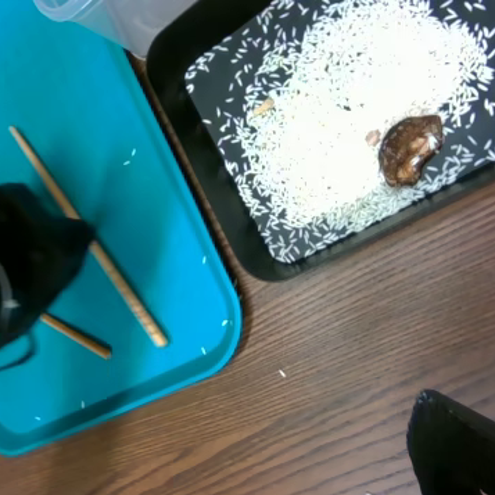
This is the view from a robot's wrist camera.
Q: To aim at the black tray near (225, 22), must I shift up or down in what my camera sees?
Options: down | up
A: up
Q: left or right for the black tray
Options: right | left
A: right
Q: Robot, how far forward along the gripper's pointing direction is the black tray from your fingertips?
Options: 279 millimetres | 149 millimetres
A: 279 millimetres
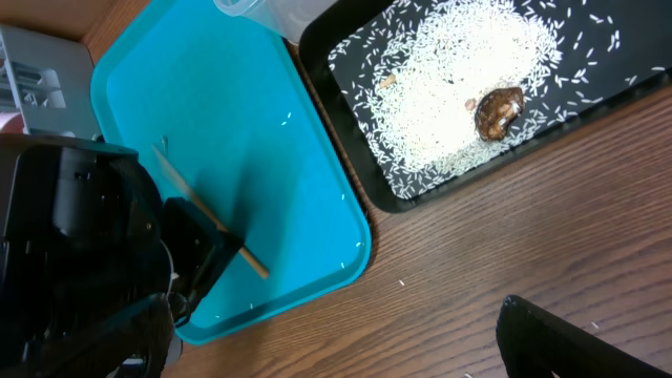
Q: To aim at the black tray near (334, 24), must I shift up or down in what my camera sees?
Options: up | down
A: up
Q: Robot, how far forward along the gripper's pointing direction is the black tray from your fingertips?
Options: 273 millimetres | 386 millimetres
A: 273 millimetres
